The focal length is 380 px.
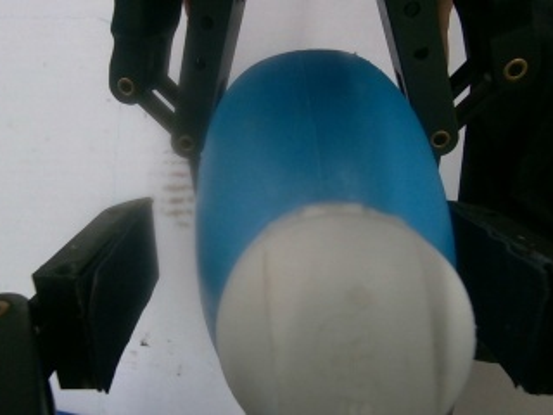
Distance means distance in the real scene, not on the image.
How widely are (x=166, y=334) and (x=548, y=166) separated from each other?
0.414m

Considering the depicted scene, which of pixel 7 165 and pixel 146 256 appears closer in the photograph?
pixel 146 256

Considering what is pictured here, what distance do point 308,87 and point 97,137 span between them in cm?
31.6

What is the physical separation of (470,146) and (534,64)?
1.305 feet

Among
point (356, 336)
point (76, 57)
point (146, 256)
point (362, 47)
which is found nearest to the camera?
point (356, 336)

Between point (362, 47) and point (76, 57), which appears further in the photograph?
point (76, 57)

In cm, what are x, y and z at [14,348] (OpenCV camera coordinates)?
(-4.8, 2.6, 6.5)

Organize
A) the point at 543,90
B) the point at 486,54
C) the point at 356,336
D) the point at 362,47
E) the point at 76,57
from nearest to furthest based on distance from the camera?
the point at 356,336, the point at 486,54, the point at 362,47, the point at 76,57, the point at 543,90

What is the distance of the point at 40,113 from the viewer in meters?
0.342

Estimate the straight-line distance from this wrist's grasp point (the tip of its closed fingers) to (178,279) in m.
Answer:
0.246

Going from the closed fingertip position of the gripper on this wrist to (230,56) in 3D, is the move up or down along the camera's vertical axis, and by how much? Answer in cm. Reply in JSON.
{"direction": "up", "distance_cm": 4.2}

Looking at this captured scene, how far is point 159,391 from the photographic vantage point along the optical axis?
337mm

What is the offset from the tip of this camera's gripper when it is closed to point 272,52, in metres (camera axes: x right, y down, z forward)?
(-0.008, -0.140, 0.209)

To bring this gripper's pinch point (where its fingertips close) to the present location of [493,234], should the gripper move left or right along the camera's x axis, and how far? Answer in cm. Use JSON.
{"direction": "right", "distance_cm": 4.6}

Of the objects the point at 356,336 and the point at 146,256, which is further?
the point at 146,256

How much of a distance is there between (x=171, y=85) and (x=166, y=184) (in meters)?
0.250

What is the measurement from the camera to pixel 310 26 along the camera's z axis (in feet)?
1.045

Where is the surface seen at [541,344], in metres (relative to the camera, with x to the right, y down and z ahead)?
(0.052, 0.027, 0.075)

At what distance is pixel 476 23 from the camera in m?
0.079

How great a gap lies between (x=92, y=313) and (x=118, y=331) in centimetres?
1.7

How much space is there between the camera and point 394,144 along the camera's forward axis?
0.206 feet

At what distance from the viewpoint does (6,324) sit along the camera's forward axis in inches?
2.82

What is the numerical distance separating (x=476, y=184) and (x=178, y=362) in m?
0.371

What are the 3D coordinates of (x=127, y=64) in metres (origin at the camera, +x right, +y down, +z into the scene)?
(-0.033, -0.032, 0.082)

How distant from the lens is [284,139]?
0.059 m

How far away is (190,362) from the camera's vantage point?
333mm

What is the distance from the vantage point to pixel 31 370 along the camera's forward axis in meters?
0.061
